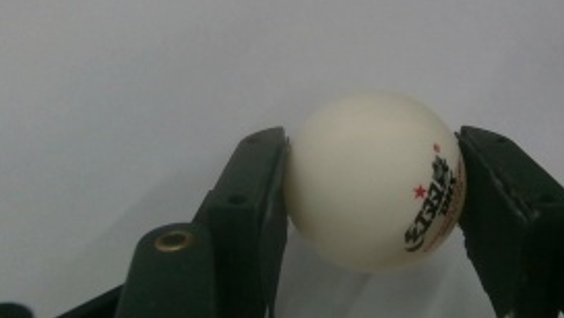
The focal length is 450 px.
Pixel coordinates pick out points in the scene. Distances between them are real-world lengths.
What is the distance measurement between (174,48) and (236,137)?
4.4 cm

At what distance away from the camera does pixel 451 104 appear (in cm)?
15.6

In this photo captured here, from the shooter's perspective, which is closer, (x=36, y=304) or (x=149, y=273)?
(x=149, y=273)

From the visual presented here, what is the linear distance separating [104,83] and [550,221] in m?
0.135

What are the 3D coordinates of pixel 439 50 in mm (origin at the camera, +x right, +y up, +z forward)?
(62, 43, 171)

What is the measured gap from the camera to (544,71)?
169 mm

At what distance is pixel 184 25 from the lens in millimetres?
168

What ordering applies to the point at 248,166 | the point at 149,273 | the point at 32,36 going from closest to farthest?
the point at 149,273 < the point at 248,166 < the point at 32,36

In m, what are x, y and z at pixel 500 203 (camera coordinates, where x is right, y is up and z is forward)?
(0.037, -0.007, 0.072)

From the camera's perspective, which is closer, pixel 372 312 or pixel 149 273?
pixel 149 273

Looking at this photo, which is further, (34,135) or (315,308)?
(34,135)

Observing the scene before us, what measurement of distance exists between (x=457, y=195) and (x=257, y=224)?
0.035 meters

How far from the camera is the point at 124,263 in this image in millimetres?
120

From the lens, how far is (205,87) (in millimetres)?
153

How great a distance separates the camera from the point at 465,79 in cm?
16.4

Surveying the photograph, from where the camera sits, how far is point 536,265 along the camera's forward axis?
0.066 meters

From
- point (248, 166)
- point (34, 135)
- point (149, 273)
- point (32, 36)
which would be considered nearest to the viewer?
point (149, 273)

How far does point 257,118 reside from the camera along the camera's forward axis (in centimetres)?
14.7

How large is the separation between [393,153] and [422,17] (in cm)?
13.1

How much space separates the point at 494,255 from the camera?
76 millimetres

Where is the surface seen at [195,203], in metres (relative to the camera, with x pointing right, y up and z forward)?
(-0.024, -0.012, 0.130)

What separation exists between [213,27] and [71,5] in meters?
0.052
